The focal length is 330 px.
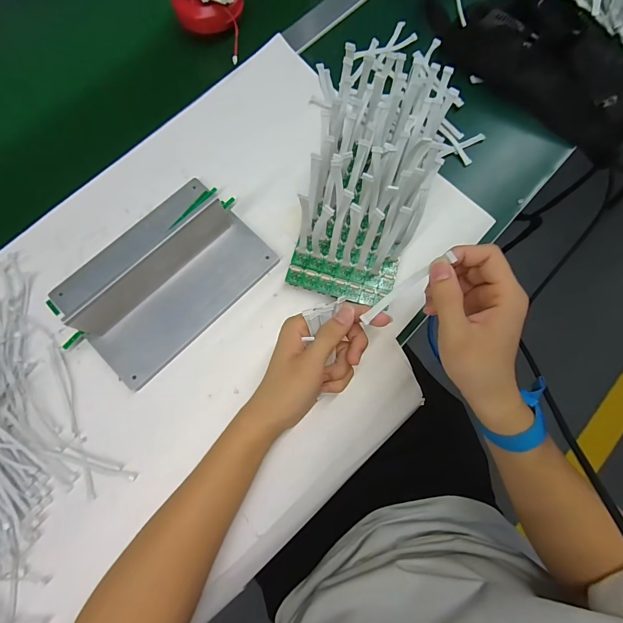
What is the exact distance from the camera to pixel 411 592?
337 millimetres

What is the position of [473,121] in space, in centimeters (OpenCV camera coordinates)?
(20.5, -24.0, 42.4)

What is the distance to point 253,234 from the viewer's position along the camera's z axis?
1.213ft

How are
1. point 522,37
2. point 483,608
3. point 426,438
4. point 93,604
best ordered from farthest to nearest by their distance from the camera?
point 426,438, point 522,37, point 483,608, point 93,604

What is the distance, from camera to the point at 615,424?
1.105 metres

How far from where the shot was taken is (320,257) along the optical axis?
359mm

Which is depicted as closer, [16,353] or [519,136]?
[16,353]

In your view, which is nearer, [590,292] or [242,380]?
[242,380]

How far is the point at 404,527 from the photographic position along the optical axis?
0.408 m

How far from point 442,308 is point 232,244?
227mm

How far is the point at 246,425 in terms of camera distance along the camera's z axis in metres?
0.282

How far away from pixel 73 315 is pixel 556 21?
0.624m

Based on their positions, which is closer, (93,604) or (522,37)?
(93,604)

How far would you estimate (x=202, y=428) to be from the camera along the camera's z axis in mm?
334

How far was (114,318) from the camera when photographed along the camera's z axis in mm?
328

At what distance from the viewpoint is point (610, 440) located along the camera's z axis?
43.65 inches

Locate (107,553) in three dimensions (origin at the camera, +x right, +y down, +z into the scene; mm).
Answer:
(-186, 220, 304)

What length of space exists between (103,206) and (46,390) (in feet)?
0.671

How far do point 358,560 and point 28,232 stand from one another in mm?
530

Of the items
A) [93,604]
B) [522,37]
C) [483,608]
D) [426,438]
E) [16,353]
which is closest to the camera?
[93,604]

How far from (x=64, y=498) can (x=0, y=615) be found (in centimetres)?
9.8

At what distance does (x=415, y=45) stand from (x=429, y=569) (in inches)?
24.89

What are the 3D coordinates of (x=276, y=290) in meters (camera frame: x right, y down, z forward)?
(-0.039, -0.023, 0.367)
